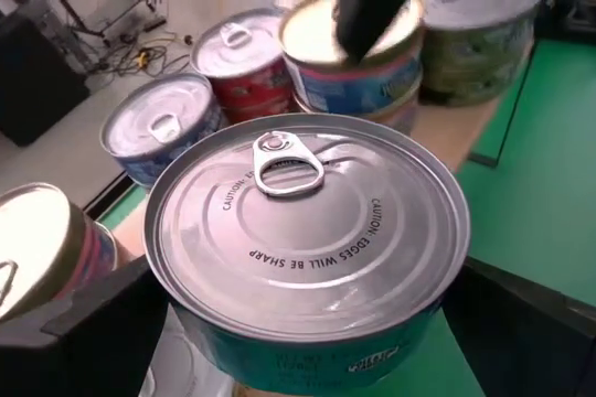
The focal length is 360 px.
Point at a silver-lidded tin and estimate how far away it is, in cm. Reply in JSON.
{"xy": [304, 221], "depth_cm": 8.7}
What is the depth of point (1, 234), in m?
0.176
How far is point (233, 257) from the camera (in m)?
0.082
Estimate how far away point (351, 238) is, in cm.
8.3
